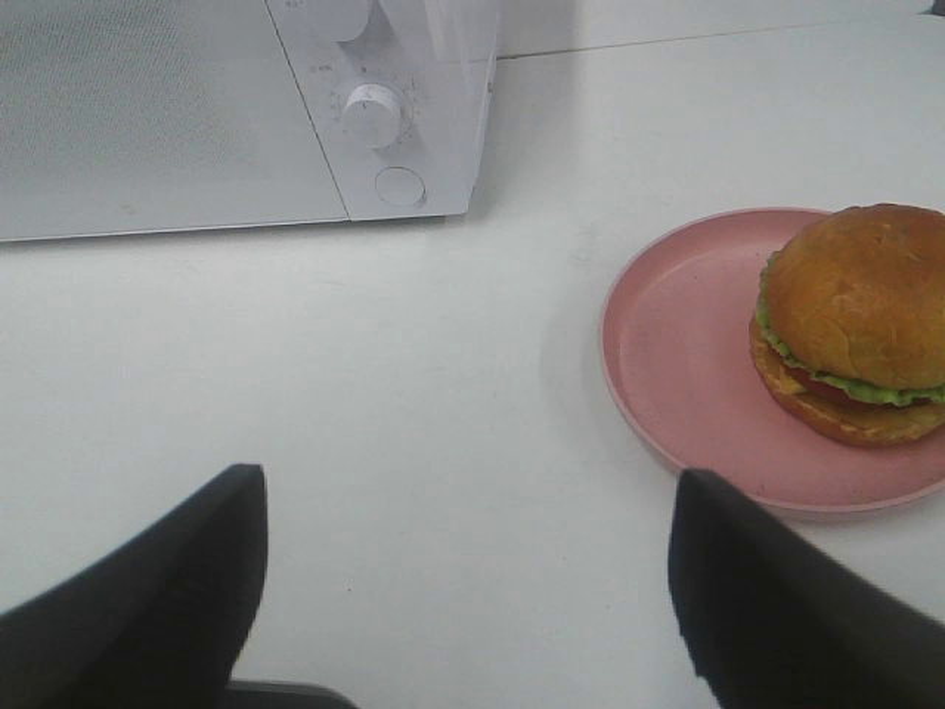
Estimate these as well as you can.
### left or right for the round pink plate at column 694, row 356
right

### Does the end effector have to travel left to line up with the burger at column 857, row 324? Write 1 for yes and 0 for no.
0

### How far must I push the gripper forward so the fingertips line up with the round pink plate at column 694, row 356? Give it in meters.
0.291 meters

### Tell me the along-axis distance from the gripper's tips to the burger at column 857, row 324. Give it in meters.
0.211 meters

